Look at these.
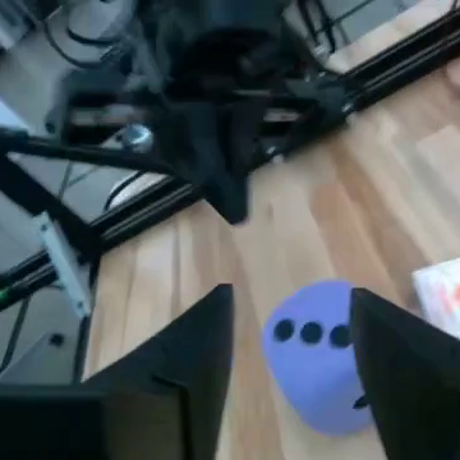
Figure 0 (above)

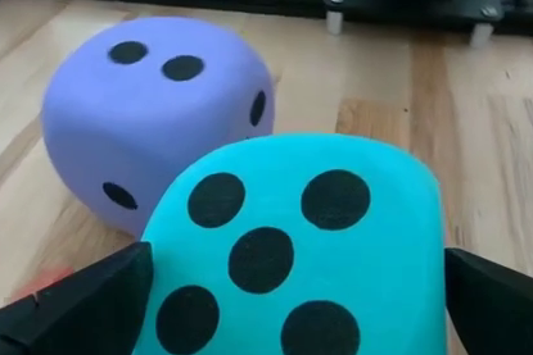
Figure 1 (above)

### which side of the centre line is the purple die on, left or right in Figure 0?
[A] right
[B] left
A

